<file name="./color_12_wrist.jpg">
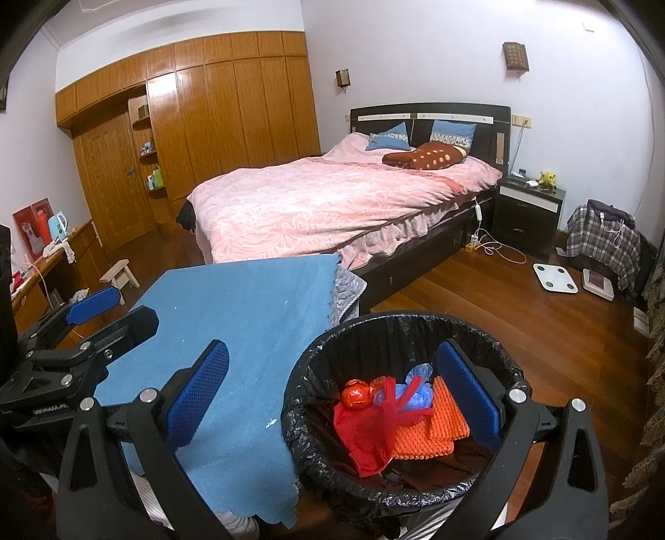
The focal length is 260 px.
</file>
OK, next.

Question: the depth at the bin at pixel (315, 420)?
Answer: I'd say 0.307 metres.

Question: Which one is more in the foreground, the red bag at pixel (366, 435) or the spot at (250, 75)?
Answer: The nearer one is the red bag at pixel (366, 435).

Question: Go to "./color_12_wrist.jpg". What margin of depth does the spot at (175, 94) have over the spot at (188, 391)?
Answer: By about 1.985 metres.

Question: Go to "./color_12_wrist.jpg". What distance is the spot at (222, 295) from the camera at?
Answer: Estimated at 0.583 metres.

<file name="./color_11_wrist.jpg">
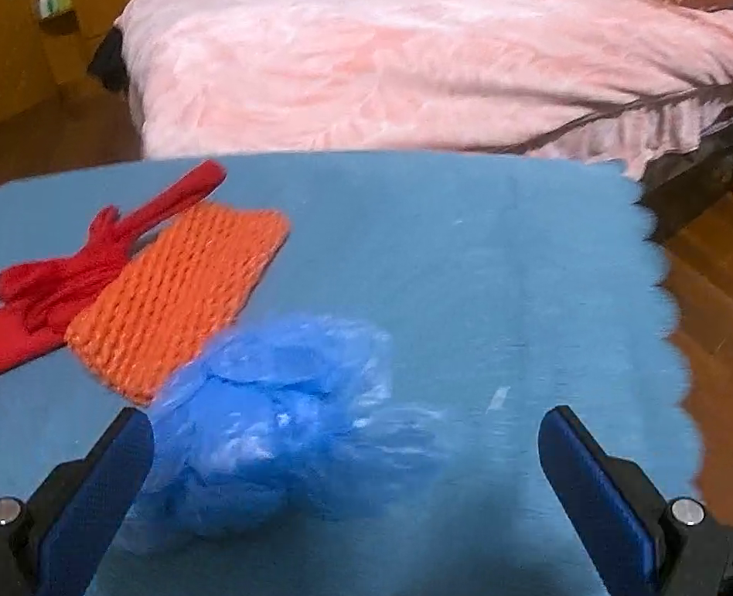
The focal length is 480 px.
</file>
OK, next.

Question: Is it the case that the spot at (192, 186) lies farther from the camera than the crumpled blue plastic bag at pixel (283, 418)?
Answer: yes

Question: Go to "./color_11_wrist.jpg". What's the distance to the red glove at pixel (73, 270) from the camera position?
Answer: About 0.225 metres from the camera.

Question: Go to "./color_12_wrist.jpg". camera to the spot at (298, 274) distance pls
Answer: It's about 0.626 metres away.

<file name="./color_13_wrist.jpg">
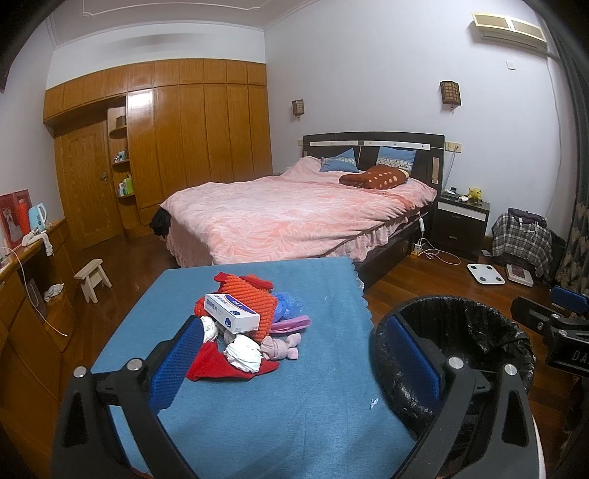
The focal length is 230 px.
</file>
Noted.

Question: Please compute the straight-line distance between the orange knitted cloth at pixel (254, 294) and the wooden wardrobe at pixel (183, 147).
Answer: I get 3.093 metres.

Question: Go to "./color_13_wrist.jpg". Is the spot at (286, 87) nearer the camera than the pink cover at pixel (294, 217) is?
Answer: no

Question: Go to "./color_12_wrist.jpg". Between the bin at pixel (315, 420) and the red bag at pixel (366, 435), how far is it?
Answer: ~0.107 metres

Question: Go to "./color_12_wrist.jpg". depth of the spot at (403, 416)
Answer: About 0.333 metres from the camera.

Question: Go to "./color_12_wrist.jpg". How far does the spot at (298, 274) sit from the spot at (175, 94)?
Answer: approx 3.182 metres

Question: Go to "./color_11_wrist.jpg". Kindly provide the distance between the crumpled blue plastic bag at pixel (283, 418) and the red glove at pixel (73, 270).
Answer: approx 0.162 metres

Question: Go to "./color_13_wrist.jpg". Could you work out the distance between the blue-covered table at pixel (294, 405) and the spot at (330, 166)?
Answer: About 2.395 metres apart.

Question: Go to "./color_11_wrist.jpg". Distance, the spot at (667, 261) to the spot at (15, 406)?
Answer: About 1.156 metres apart.

